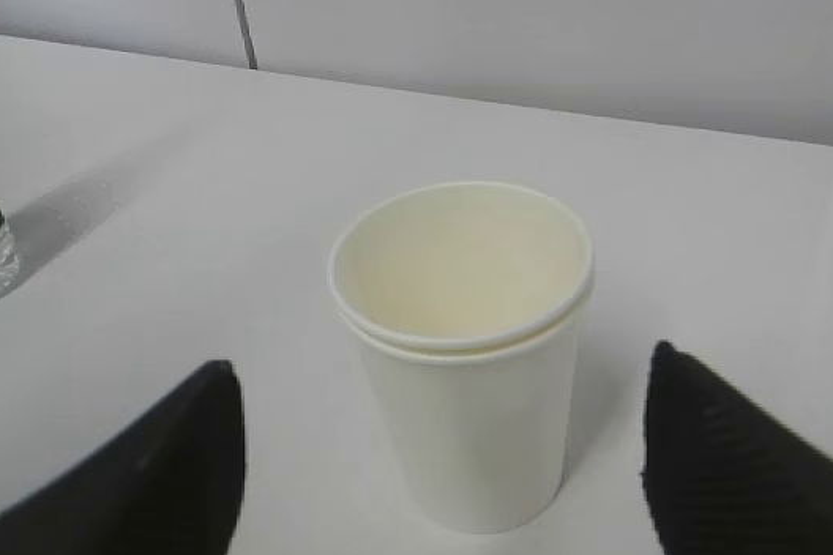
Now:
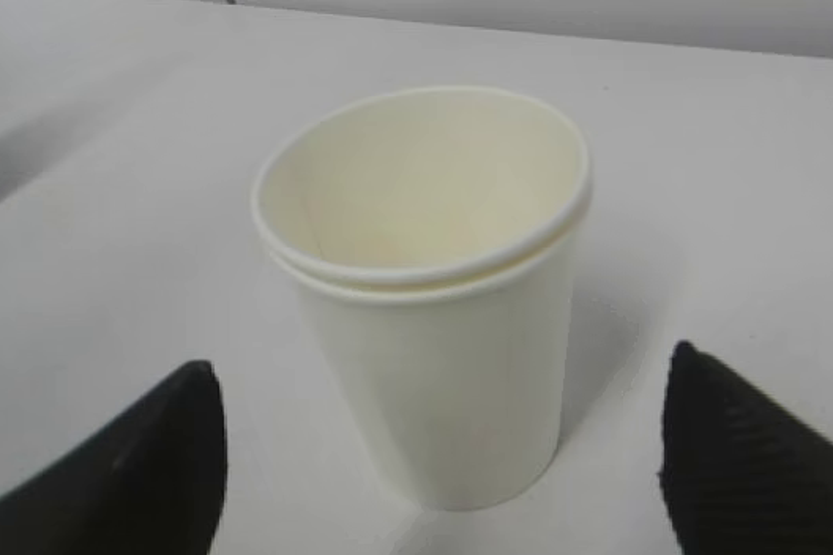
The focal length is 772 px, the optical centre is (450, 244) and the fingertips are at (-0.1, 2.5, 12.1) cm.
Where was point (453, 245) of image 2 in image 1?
[477, 313]
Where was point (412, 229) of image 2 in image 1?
[442, 298]
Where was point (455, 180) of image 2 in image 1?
[480, 259]
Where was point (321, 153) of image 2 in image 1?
[375, 237]
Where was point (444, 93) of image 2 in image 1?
[474, 187]
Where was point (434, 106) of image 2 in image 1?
[466, 197]
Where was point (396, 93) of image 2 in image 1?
[437, 185]
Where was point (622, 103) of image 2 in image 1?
[615, 178]
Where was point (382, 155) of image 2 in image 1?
[422, 236]
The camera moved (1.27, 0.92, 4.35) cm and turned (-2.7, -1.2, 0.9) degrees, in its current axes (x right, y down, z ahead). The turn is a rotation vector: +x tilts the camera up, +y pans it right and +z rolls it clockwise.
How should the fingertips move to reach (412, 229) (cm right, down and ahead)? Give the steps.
Same point in image 1: (442, 298)
Lens distortion: small
Without the rotation = (442, 298) rotated by (2.7, 1.2, -0.9) degrees = (459, 262)
Parallax in x = 459 - 412 = 47 px
Pixels from centre = 459 - 450 = 9 px
Depth = (focal length * move right - pixels from centre * move ahead) / parallax = (772 * 1.27 - 9 * 4.35) / 47 = (980.44 - 39.15) / 47 = 941.29 / 47 = 20.0 cm
Right of the camera = (x - centre x) * depth / focal length = (412 - 450) * 20.0 / 772 = -1.0 cm
Down from the camera = (y - centre y) * depth / focal length = (229 - 244) * 20.0 / 772 = -0.4 cm
From the fingertips = (right, down, depth) - fingertips = (-1.0, -0.4, 20.0) - (-0.1, 2.5, 12.1) = (-0.9, -2.9, 7.9) cm
Between the fingers? no
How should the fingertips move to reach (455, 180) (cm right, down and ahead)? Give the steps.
Same point in image 1: (480, 259)
Lens distortion: small
Without the rotation = (480, 259) rotated by (2.7, 1.2, -0.9) degrees = (496, 222)
Parallax in y = 222 - 180 = 42 px
Pixels from centre = 222 - 244 = -22 px
Depth = (focal length * move down - pixels from centre * move ahead) / parallax = (772 * 0.92 - (-22) * 4.35) / 42 = (710.24 - (-95.7)) / 42 = 805.94 / 42 = 19.2 cm
Right of the camera = (x - centre x) * depth / focal length = (455 - 450) * 19.2 / 772 = 0.1 cm
Down from the camera = (y - centre y) * depth / focal length = (180 - 244) * 19.2 / 772 = -1.6 cm
From the fingertips = (right, down, depth) - fingertips = (0.1, -1.6, 19.2) - (-0.1, 2.5, 12.1) = (0.2, -4.1, 7.1) cm
Between the fingers? no
